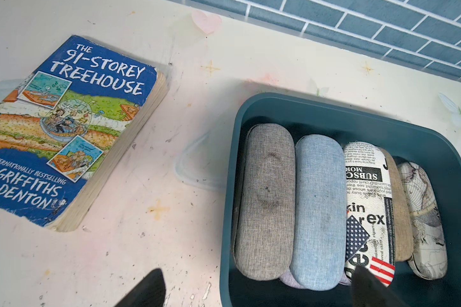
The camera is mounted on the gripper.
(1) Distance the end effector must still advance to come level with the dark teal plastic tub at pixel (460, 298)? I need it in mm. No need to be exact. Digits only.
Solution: 103
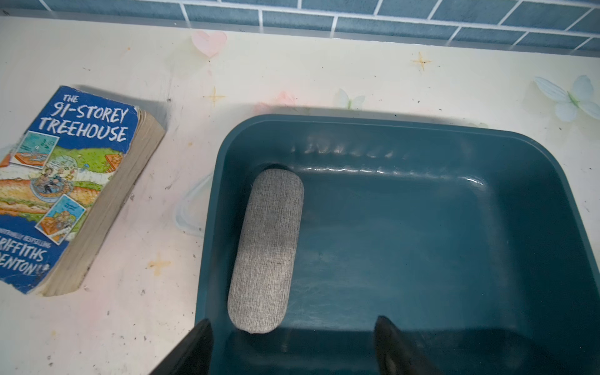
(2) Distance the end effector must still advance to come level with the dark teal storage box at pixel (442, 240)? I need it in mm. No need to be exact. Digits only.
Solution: 145
